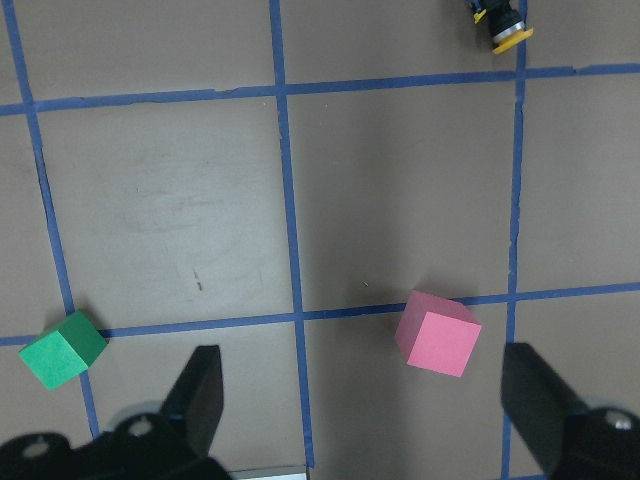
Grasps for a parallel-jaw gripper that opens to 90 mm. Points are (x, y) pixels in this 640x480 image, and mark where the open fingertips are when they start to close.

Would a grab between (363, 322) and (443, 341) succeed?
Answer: No

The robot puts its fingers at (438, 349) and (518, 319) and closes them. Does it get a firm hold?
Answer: No

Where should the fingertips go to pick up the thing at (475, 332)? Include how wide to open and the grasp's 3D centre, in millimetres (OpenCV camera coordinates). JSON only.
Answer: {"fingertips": [[394, 346], [474, 312]], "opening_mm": 90, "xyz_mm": [111, 95, 490]}

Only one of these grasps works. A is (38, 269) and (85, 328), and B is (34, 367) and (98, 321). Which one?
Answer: B

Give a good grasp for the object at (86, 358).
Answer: [[50, 315], [81, 377]]

